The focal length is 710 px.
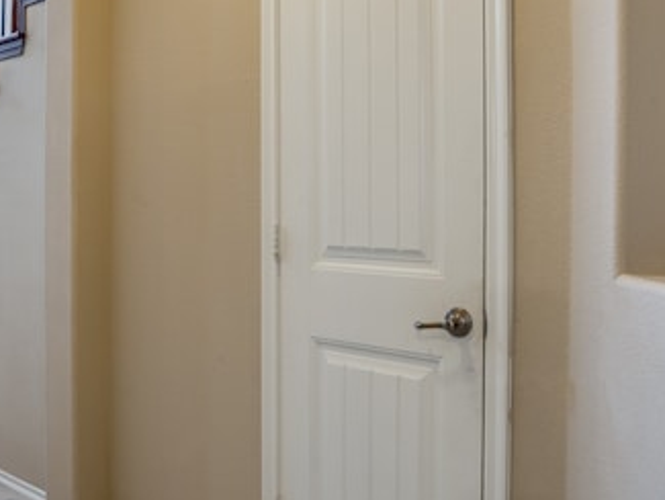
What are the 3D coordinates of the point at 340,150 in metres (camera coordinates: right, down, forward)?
(0.02, -0.27, 1.92)

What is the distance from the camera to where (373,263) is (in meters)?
1.89

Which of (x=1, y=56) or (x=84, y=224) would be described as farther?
(x=1, y=56)

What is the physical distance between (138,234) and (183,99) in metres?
0.52

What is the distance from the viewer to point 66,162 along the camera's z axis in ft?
8.16

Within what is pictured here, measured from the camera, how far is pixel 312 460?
204 centimetres

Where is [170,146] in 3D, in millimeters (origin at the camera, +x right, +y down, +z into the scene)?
(-544, -348, 2337)

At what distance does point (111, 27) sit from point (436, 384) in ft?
5.60

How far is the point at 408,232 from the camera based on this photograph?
5.96 feet

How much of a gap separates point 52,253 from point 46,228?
0.40 ft

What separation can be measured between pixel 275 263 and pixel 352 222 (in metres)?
0.30

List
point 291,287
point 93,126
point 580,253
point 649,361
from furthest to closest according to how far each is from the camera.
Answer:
point 93,126 > point 291,287 > point 580,253 > point 649,361

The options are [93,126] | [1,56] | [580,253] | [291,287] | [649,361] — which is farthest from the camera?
[1,56]

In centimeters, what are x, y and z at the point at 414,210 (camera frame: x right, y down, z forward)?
(20, -10, 180)

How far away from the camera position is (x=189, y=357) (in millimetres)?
2354

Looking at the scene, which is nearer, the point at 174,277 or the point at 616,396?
the point at 616,396

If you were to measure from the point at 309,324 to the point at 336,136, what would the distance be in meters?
0.53

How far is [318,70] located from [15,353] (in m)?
2.01

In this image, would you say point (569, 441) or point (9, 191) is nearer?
point (569, 441)

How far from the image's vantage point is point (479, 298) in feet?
5.62

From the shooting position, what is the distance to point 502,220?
1660mm

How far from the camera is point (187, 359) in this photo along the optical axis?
236 cm

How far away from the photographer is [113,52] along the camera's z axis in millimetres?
2501
